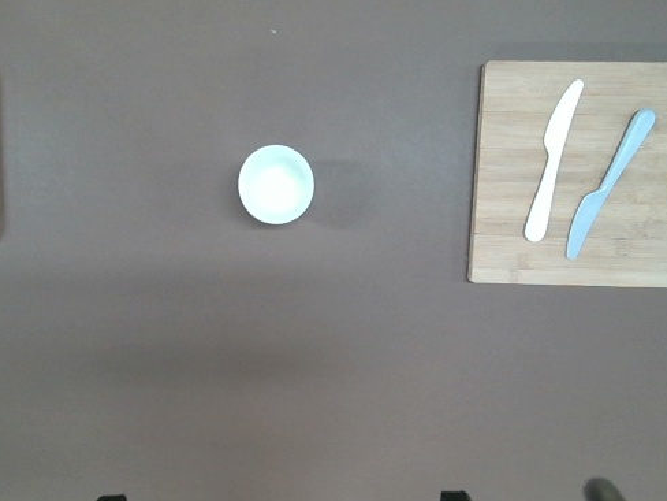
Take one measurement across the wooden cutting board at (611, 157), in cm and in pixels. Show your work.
Actual size ≈ 23.7 cm
Edge pixels: (610, 285), (613, 63)
Size in pixels = √((613 - 610)² + (285 - 63)²) = 222 px
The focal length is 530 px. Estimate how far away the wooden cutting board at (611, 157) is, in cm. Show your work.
Distance = focal length · actual size / size in pixels = 530 · 23.7 / 222 = 56.6 cm
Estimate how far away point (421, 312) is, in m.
0.626
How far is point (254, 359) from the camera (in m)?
0.645
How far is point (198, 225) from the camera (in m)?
0.619
